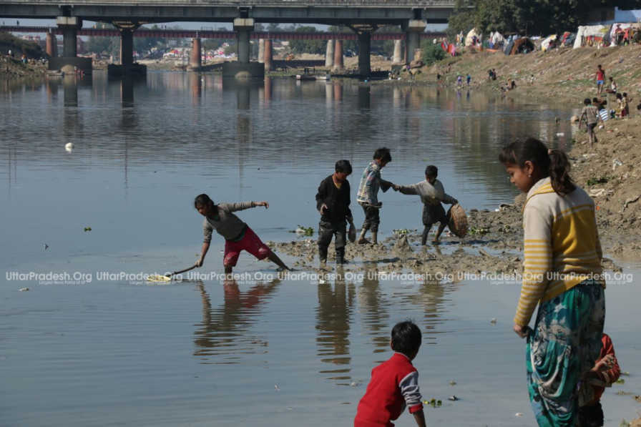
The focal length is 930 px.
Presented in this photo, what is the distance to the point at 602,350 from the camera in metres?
5.12

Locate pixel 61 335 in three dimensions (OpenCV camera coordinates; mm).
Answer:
(-2605, 1222, 9336)

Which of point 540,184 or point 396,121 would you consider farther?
point 396,121

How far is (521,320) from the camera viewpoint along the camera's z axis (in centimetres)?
501

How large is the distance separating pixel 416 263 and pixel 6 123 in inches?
1240

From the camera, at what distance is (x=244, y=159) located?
90.4 feet

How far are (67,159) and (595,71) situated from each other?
42.4 m

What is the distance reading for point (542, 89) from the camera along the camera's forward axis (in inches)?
2564

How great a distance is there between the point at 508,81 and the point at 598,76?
22.4 meters

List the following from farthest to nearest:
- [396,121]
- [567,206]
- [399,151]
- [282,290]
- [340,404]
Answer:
1. [396,121]
2. [399,151]
3. [282,290]
4. [340,404]
5. [567,206]

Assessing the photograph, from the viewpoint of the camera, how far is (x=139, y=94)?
255 feet

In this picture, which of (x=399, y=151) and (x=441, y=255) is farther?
(x=399, y=151)

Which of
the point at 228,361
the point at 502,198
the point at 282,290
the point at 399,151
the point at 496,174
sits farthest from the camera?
the point at 399,151

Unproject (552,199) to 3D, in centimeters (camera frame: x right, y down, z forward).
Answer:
(122, -7, 489)

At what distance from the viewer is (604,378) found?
504 centimetres

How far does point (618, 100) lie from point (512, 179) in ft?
110

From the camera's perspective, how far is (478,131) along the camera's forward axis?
36875 mm

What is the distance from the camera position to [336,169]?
38.3 ft

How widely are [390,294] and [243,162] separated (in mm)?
16246

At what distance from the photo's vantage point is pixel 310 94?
77.5 metres

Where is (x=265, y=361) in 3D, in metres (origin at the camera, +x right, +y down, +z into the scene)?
(-0.48, 1.31, 8.21)

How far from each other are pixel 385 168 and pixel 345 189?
12.7 m

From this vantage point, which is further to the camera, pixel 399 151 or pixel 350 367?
pixel 399 151
